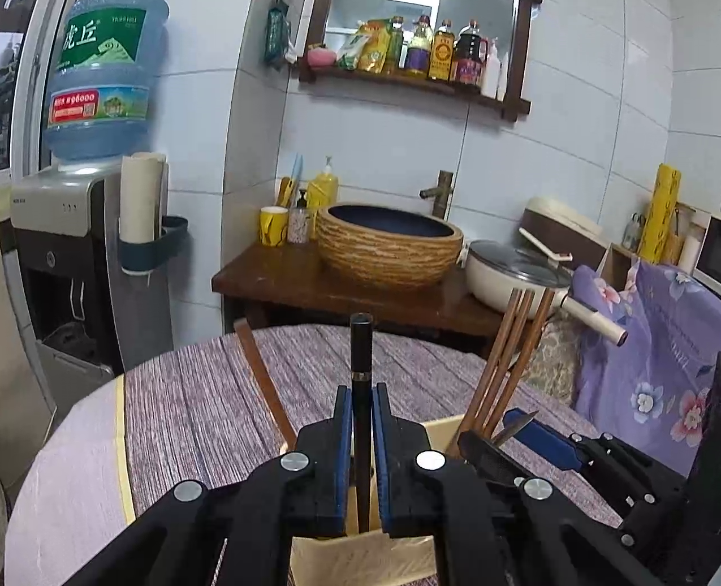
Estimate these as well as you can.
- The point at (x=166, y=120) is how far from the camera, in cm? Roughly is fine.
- 66 centimetres
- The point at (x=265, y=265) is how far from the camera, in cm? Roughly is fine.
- 85 centimetres
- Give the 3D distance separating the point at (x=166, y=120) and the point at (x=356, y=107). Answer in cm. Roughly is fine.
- 59 centimetres
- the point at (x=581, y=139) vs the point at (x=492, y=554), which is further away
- the point at (x=581, y=139)
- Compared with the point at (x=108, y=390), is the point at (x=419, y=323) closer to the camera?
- no
